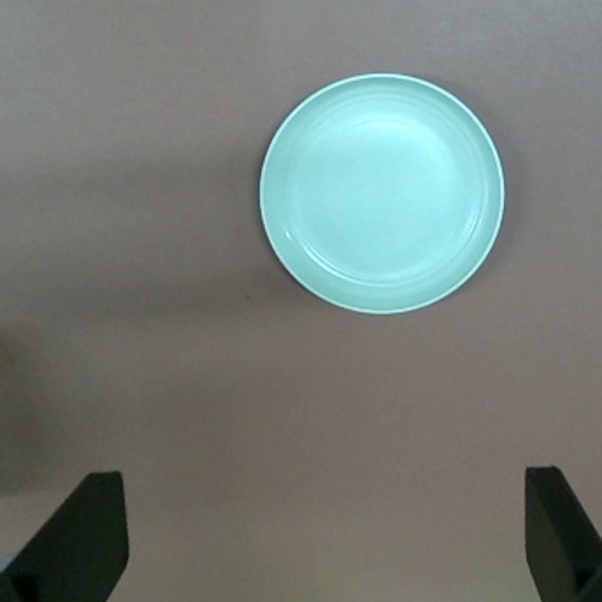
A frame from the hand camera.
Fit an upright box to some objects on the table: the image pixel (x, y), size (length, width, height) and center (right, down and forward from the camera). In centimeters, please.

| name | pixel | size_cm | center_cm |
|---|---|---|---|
| turquoise plate | [381, 193] | [19.5, 19.5, 1.9] | [6.8, -8.7, 56.0] |

